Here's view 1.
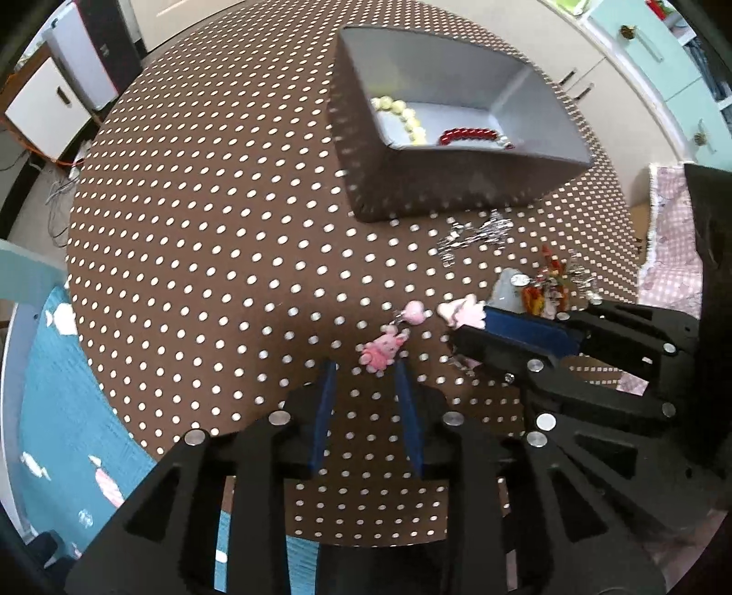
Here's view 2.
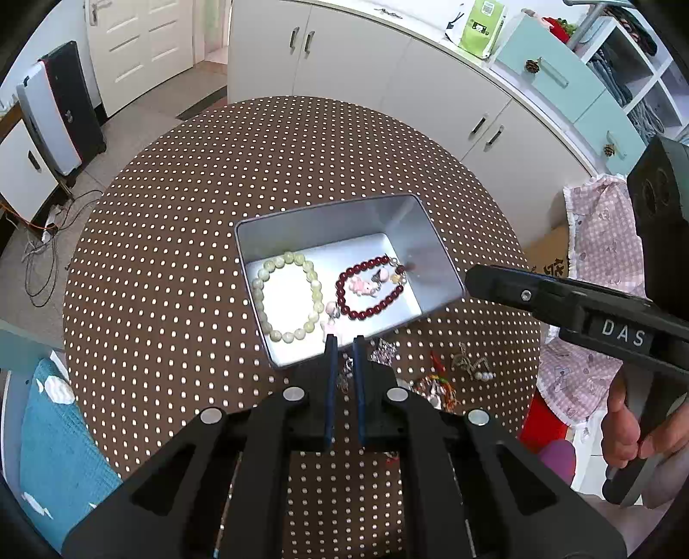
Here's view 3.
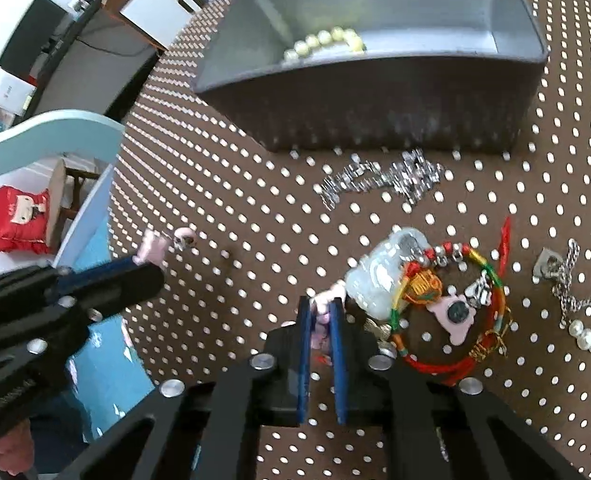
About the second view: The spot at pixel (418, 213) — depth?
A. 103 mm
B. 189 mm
B
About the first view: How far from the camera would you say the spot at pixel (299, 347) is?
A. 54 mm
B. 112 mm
B
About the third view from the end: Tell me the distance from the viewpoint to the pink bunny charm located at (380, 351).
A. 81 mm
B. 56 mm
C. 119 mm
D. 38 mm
C
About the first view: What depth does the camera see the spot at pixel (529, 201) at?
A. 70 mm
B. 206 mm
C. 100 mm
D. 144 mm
D
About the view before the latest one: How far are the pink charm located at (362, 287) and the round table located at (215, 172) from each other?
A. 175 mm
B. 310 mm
A
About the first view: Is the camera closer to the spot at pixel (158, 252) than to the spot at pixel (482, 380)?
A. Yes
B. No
A
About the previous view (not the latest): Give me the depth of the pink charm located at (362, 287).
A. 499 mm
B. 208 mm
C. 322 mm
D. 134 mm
B
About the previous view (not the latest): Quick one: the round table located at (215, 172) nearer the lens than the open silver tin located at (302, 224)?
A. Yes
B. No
B
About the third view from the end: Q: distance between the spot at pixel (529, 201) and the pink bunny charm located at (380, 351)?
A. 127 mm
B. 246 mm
A
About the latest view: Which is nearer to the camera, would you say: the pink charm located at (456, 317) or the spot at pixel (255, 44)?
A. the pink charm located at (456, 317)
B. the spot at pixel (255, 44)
A
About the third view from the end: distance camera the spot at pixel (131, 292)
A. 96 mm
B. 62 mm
A
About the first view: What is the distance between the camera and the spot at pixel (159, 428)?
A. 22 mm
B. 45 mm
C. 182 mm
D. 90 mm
D
